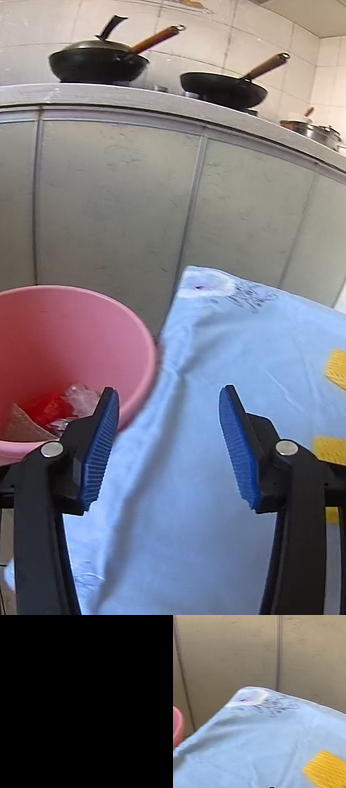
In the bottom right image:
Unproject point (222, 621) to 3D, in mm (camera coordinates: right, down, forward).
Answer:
(-126, -316, 664)

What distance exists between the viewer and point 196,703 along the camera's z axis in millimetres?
827

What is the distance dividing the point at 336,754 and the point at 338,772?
0.057m

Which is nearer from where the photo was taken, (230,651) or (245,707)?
(245,707)

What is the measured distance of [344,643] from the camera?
712 mm

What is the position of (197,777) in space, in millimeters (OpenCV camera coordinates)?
(-80, 97, 219)

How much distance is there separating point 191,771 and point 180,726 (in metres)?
0.096

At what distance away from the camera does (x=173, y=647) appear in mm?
694

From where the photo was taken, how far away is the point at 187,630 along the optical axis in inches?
26.28

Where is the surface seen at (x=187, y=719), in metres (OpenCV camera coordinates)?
(-0.350, 0.081, 0.866)

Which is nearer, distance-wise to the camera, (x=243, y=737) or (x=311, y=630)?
(x=243, y=737)

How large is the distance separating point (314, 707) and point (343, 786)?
7.03 inches

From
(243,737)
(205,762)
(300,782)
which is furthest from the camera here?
(243,737)

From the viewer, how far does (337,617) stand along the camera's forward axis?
661 millimetres

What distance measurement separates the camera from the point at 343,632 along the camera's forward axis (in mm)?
688

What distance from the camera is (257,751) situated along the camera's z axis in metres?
0.267

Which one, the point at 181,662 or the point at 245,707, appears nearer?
the point at 245,707

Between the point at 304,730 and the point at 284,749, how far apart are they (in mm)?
60

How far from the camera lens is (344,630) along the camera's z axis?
68.6 centimetres

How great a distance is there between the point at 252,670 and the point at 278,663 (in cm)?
11.5

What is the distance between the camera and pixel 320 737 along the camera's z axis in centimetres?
29.6

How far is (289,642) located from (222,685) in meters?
0.336

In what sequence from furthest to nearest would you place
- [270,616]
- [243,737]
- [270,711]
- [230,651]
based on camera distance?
[230,651] > [270,616] > [270,711] > [243,737]
